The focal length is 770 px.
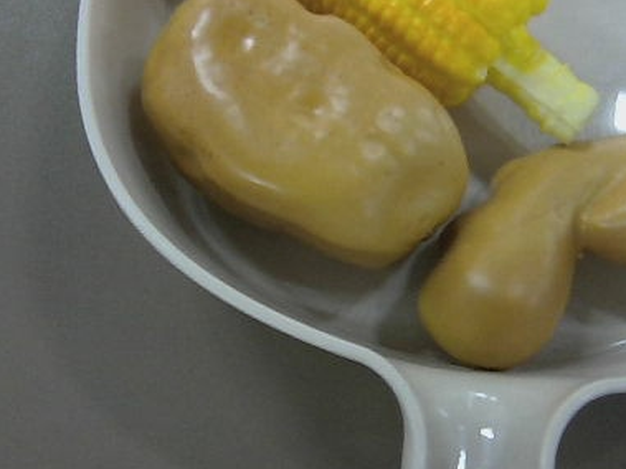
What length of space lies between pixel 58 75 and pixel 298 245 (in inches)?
3.81

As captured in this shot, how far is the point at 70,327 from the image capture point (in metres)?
0.23

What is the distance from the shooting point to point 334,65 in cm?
19.6

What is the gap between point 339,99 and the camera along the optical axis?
0.633ft

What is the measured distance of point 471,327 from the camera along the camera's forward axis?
200 mm

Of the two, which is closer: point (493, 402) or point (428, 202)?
point (493, 402)

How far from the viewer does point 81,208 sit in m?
0.24

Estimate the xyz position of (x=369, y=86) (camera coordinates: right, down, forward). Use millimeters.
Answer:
(14, -37, 194)

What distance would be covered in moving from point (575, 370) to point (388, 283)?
6.1 cm

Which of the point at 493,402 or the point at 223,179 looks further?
the point at 223,179

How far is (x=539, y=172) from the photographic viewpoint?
0.21 m

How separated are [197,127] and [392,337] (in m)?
0.08

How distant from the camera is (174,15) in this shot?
204 mm

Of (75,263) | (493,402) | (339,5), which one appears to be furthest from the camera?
(75,263)

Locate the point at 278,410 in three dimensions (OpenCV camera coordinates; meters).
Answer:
(-0.010, 0.051, 0.224)

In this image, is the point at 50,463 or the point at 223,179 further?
the point at 50,463

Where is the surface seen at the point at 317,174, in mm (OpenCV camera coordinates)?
(1, -15, 190)

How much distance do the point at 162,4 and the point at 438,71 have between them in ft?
0.31

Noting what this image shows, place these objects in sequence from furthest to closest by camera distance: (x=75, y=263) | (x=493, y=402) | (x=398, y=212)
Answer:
(x=75, y=263) > (x=398, y=212) > (x=493, y=402)

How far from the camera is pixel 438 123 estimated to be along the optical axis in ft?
0.64

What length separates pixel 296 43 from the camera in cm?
19.7

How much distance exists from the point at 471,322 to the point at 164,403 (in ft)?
0.30

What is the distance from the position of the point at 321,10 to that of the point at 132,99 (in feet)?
0.20
